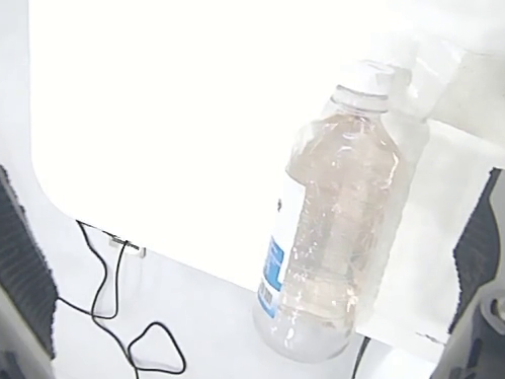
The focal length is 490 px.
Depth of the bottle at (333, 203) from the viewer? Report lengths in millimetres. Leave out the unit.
271

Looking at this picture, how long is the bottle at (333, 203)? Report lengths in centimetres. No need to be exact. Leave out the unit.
18

